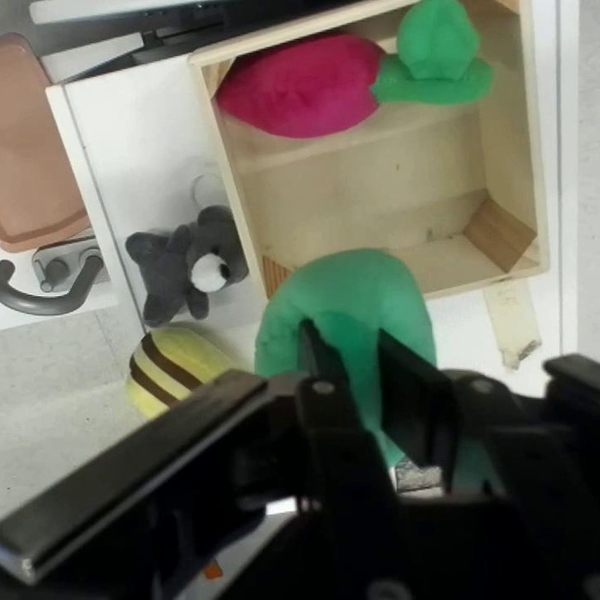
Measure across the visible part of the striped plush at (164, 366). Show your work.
Actual size: about 5.0 cm
Edge pixels: (127, 389), (208, 341)
Size in the image = sqrt((208 - 127)^2 + (389 - 341)^2) = 94 px
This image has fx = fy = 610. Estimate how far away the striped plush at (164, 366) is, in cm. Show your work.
Distance from the camera = focal length * actual size / size in the image = 610 * 5.0 / 94 = 32.4 cm
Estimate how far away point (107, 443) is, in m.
1.44
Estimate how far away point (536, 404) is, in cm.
12.3
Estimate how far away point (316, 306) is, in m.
0.17
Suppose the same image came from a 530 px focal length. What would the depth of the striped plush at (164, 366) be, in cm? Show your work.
Distance from the camera = focal length * actual size / size in the image = 530 * 5.0 / 94 = 28.2 cm
